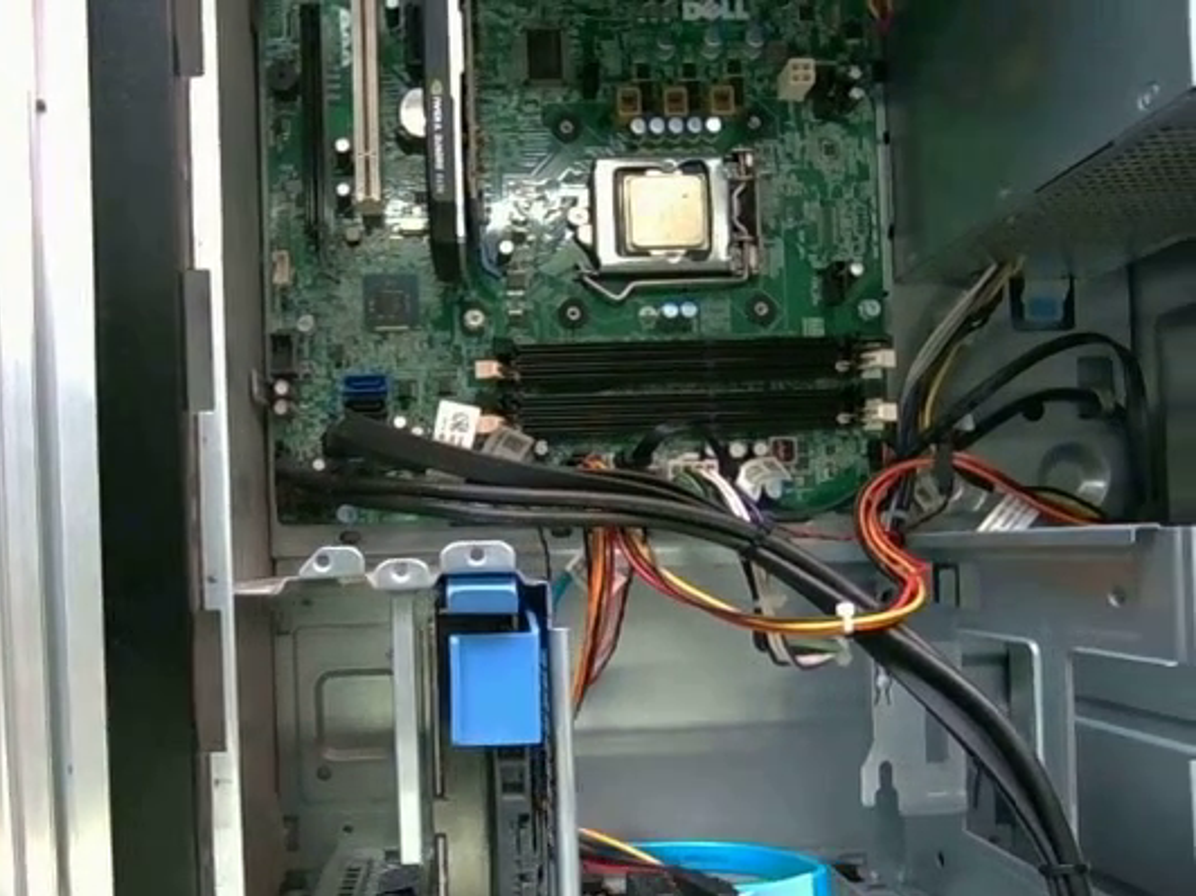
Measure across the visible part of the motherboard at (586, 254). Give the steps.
Real size ~ 24.6 cm
Edges: (266, 254), (884, 254)
Size in pixels = 884 - 266 = 618 px
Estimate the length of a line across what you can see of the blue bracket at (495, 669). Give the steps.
Real size ~ 4.0 cm
Edges: (493, 574), (497, 745)
Size in pixels = sqrt((497 - 493)**2 + (745 - 574)**2) = 171 px
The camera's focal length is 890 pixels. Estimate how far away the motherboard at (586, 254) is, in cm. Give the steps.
Distance = focal length * real size / size in pixels = 890 * 24.6 / 618 = 35.4 cm
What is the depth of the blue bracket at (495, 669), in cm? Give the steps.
Distance = focal length * real size / size in pixels = 890 * 4.0 / 171 = 20.8 cm
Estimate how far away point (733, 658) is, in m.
0.370
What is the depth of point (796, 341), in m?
0.349
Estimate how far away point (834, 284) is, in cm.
34.9
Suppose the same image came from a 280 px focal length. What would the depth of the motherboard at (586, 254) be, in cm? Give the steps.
Distance = focal length * real size / size in pixels = 280 * 24.6 / 618 = 11.1 cm
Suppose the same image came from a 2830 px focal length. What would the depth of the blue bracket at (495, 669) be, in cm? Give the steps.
Distance = focal length * real size / size in pixels = 2830 * 4.0 / 171 = 66.2 cm
